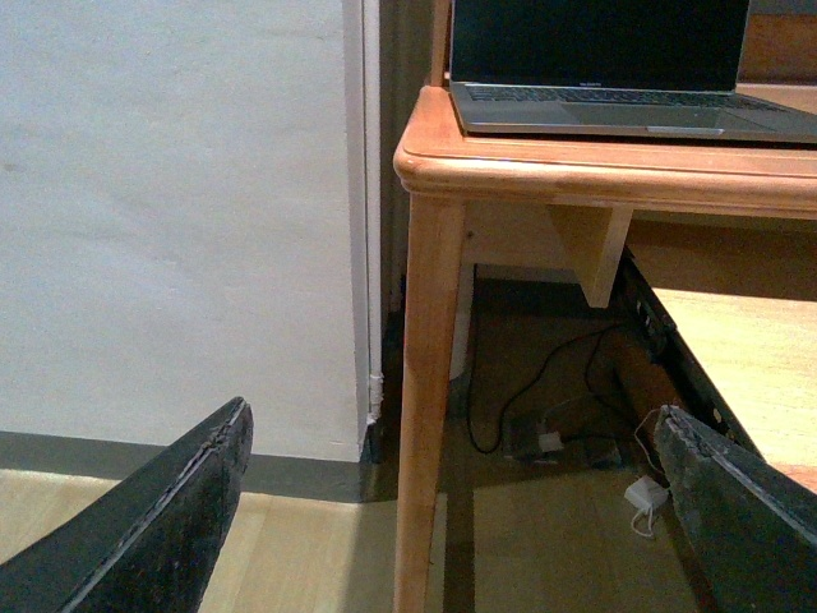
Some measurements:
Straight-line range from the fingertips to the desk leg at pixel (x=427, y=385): thirty-three centimetres.
